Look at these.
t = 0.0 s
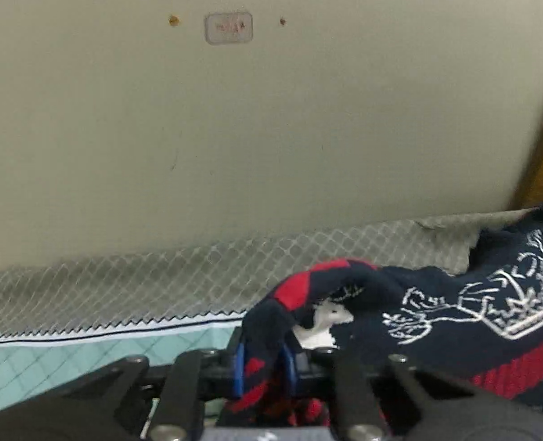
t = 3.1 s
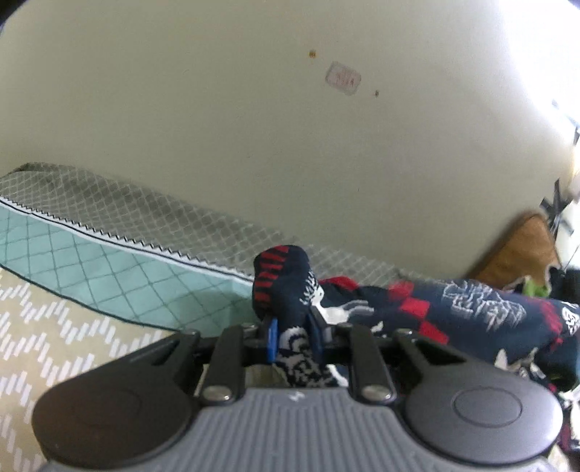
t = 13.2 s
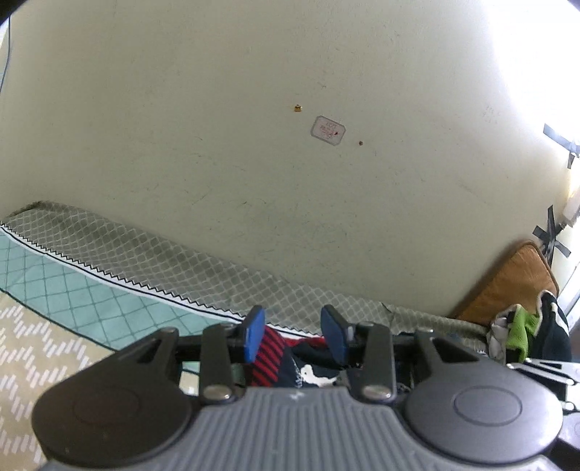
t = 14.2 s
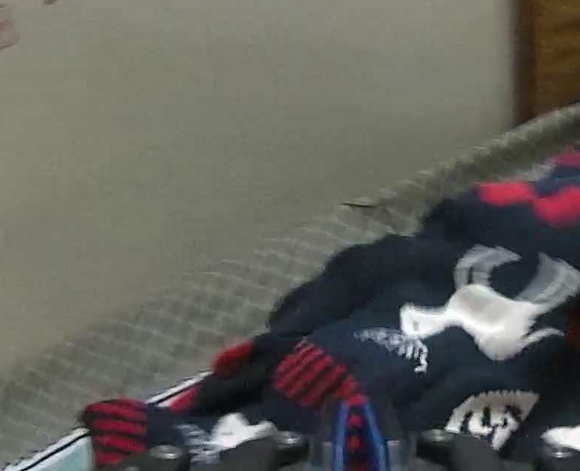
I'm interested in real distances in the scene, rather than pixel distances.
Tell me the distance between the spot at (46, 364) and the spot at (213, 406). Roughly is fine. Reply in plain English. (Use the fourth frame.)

Estimated: 14 centimeters.

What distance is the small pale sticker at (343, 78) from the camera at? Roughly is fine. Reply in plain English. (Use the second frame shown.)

The small pale sticker at (343, 78) sits about 23 centimeters away.

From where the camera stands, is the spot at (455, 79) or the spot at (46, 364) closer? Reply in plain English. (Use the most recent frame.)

The spot at (46, 364), it seems.

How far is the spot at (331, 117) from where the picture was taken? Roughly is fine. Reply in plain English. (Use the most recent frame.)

Depth: 35 centimeters.

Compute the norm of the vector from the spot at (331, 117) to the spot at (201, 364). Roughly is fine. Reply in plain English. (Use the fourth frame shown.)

roughly 17 centimeters

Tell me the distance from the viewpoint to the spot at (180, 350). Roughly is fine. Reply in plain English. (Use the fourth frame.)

It's about 31 centimeters away.

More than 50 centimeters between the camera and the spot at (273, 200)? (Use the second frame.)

No.

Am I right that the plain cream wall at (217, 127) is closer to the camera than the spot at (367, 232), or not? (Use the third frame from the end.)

Yes.

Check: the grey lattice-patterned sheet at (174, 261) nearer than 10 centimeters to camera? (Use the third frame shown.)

No.

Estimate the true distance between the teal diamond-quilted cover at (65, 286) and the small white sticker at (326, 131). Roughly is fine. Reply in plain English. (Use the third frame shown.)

I'd say 32 centimeters.

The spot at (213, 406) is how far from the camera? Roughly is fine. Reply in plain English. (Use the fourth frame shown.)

I'd estimate 24 centimeters.

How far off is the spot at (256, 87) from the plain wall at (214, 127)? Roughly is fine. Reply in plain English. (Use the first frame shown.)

Roughly 5 centimeters in a straight line.

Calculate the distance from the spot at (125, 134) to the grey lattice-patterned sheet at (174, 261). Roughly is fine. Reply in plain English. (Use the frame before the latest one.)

Somewhere around 16 centimeters.

